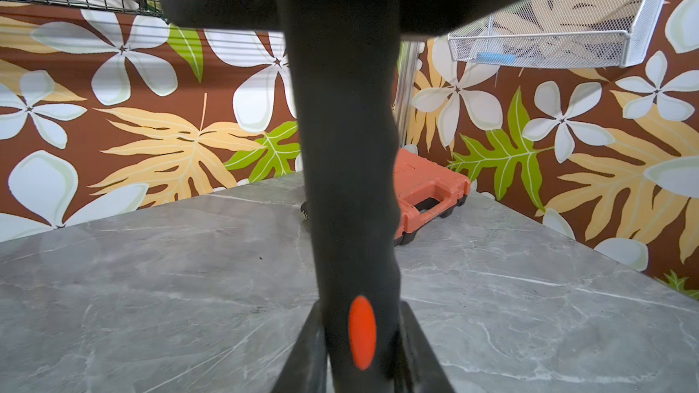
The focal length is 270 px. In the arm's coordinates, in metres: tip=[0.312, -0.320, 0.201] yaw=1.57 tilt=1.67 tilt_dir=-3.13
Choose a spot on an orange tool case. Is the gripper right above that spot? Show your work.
Orange tool case: pixel (432, 189)
Going straight down, the gripper lands: below the picture
Offset right in the picture: about 0.147 m
Offset up in the picture: about 0.381 m
Picture right, in the arm's axes = (cos(yaw), sin(yaw)) = (cos(1.57), sin(1.57)) = (0.001, 1.000)
Picture up, in the arm's axes = (-sin(yaw), cos(yaw)) = (-1.000, 0.001)
Move = offset right * picture right + offset up * picture up = 0.147 * (0.001, 1.000) + 0.381 * (-1.000, 0.001) = (-0.381, 0.147) m
Target = tip + move = (0.312, -0.320) + (-0.381, 0.147) = (-0.069, -0.173) m
Distance to move = sqrt((-0.381)^2 + 0.147^2) = 0.408 m
Lined up (within 0.02 m)? 0.408 >= 0.02, so no
